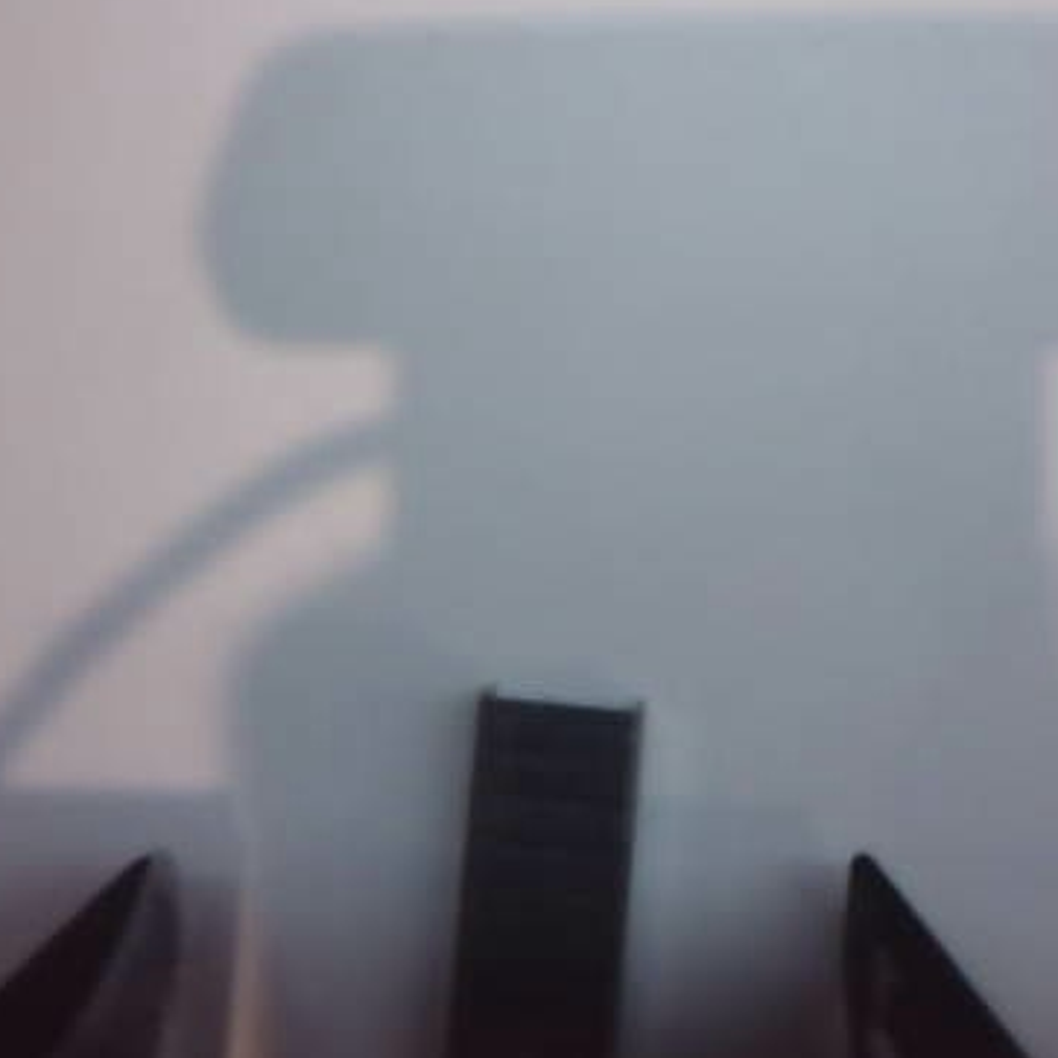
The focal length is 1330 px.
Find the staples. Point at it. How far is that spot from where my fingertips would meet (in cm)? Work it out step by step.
Where the fingertips would meet: pixel (506, 887), depth ≈ 9.6 cm
Staples: pixel (545, 872), depth ≈ 9.8 cm
Ahead = object depth − fingertip depth = 9.8 − 9.6 = 0.2 cm
Right of the fingertips ≈ 0.3 cm
Down from the fingertips ≈ 0.0 cm
Total distance = √(ahead² + right² + down²) = √(0.2² + 0.3² + 0.0²) = 0.4 cm
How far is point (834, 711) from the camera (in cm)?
10.3
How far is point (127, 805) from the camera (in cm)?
10.7
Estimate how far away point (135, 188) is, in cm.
11.1
